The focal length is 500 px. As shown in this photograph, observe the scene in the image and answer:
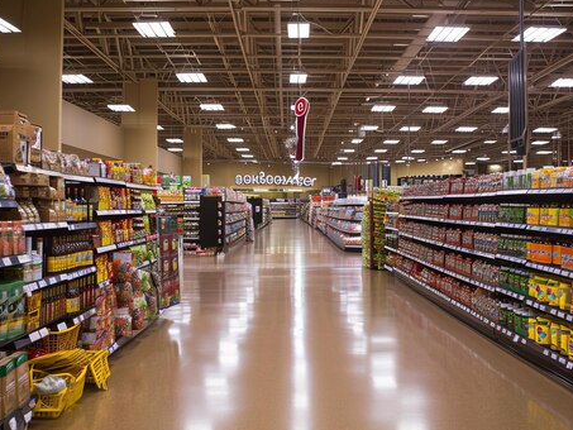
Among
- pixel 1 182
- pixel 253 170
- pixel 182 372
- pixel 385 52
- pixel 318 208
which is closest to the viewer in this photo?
pixel 1 182

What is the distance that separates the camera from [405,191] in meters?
10.5

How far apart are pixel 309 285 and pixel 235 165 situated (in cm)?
3584

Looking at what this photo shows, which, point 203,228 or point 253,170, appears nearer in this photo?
point 203,228

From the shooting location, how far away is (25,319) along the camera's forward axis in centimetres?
350

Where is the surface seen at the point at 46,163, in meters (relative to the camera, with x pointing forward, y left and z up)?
(4.06, 1.90, 0.41)

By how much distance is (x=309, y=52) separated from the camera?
48.3ft

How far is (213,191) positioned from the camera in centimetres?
1698

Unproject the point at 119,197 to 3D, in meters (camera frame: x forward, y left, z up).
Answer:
(5.53, 1.81, 0.19)

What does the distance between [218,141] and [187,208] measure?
16.2 meters

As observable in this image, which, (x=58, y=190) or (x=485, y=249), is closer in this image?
(x=58, y=190)

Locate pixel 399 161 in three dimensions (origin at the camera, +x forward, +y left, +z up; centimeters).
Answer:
(4044, -916, 436)

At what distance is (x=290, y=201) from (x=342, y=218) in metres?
32.3

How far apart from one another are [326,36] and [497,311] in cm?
831

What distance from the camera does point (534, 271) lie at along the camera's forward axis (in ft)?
17.2

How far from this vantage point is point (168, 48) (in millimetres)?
14496

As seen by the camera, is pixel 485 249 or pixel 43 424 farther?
pixel 485 249

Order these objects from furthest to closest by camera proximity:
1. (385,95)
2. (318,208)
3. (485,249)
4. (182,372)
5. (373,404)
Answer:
(318,208)
(385,95)
(485,249)
(182,372)
(373,404)

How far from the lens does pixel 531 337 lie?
483 centimetres

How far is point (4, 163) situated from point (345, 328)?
4.23m

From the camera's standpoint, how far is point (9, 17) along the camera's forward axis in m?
8.53

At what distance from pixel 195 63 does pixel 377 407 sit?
13.7 metres

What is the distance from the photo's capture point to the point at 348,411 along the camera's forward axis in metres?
3.70
